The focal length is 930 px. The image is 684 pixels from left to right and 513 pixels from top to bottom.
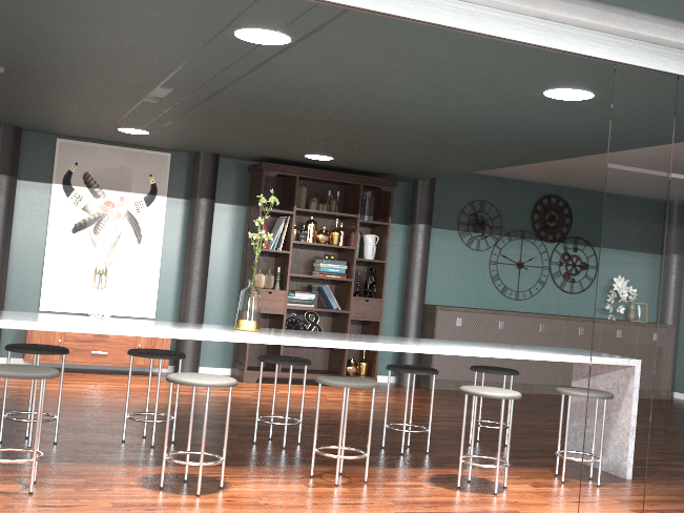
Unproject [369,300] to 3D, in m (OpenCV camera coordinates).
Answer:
(0.26, 0.41, 8.77)

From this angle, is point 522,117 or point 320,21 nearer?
point 320,21

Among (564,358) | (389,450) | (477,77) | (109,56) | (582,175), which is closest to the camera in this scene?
(477,77)

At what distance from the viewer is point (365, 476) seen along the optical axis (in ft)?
15.5

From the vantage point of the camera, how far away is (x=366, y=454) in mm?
4703

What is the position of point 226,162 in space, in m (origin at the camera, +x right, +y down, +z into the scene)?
(-1.08, -0.88, 8.77)

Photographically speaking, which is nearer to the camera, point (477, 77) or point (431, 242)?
point (477, 77)

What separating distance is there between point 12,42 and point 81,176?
3.71 meters

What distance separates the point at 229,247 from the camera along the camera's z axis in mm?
8795

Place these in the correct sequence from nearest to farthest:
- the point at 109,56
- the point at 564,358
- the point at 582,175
the point at 109,56
the point at 564,358
the point at 582,175

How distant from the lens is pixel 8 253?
7.94 metres

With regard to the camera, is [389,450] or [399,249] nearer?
[389,450]

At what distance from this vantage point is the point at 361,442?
19.3 feet

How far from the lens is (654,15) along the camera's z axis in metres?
3.25

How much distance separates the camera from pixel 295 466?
16.3 ft

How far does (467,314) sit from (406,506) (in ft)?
16.7

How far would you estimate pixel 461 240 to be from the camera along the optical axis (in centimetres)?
968

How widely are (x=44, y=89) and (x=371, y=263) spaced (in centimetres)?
402

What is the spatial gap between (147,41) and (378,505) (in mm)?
2393

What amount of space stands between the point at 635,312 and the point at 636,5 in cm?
108

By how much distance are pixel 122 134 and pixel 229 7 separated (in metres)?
4.33

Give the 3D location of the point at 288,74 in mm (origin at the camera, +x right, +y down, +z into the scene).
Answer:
(-274, -934, 4769)

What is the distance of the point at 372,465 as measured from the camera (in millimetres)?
5179
